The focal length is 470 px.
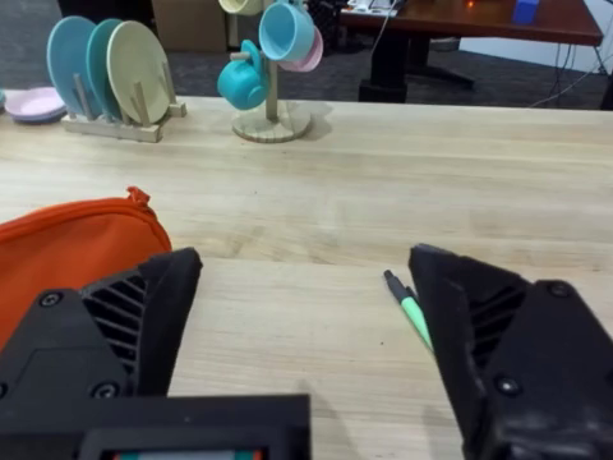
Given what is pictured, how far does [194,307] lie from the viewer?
36.5 centimetres

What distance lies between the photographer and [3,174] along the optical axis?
50.2cm

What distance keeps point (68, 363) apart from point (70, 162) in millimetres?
465

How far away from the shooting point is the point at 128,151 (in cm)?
53.7

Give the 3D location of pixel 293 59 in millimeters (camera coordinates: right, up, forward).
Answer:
(-14, 179, 486)

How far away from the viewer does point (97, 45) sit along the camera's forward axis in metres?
0.502

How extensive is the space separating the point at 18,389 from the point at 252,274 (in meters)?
0.285

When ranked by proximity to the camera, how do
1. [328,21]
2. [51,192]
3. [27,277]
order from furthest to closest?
[328,21] → [51,192] → [27,277]

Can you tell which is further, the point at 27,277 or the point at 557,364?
the point at 27,277

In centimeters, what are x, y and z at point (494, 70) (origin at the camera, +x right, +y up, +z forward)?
(107.1, 90.7, 265.5)

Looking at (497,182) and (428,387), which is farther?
(497,182)

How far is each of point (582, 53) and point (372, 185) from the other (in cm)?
262.9

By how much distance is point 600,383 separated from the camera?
107mm

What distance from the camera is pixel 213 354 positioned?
1.094ft

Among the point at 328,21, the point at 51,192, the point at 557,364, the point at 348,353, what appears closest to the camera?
the point at 557,364

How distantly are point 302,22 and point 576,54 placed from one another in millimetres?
2639

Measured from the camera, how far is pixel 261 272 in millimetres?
393

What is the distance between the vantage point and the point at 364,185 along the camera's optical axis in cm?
48.9

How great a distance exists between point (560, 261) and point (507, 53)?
2750 millimetres

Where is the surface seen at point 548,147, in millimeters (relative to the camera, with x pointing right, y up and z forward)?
(284, 97, 550)

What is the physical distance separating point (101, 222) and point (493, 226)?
33.8cm

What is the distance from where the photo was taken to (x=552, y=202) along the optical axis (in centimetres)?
47.0

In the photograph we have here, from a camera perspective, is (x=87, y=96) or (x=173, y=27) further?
(x=173, y=27)
